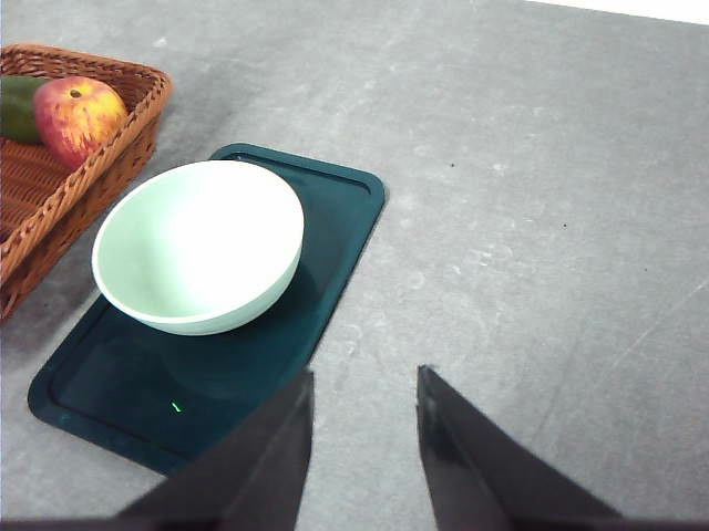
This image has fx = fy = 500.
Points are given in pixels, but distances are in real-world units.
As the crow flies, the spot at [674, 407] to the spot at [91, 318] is 391 mm.
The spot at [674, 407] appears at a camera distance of 308 mm.
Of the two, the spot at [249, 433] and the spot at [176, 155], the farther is the spot at [176, 155].
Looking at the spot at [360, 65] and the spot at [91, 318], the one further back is the spot at [360, 65].
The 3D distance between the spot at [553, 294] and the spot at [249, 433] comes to 310 mm.
